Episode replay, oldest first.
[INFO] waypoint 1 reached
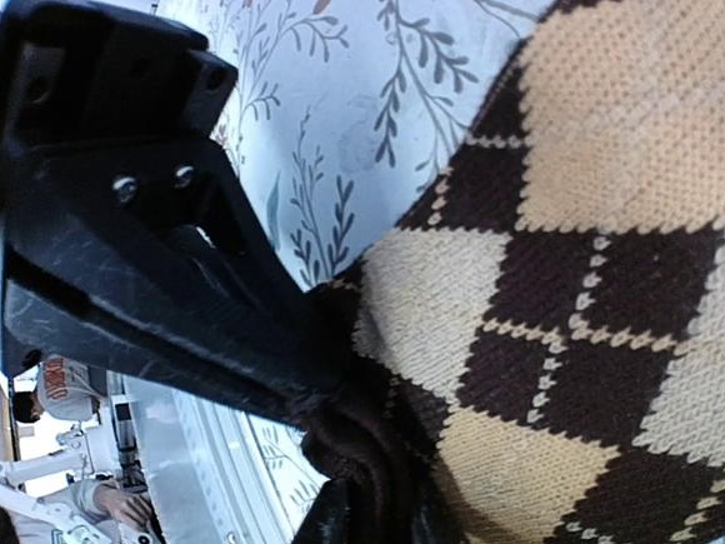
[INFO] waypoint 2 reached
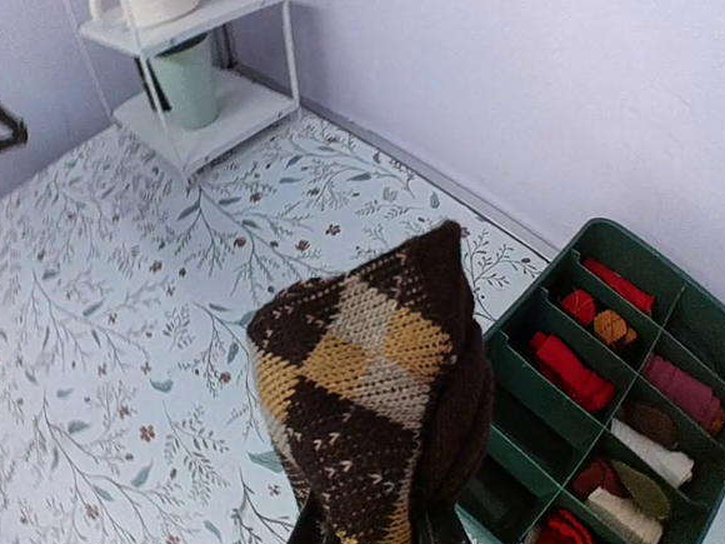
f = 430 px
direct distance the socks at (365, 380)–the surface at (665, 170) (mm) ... 380
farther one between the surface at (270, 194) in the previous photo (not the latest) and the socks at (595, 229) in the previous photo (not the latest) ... surface at (270, 194) in the previous photo (not the latest)
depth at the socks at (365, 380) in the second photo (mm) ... 84
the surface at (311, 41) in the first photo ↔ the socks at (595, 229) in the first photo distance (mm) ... 117
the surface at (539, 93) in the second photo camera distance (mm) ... 378
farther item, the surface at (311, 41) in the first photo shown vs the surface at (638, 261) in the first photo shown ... surface at (311, 41) in the first photo shown
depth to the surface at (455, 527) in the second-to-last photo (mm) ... 67
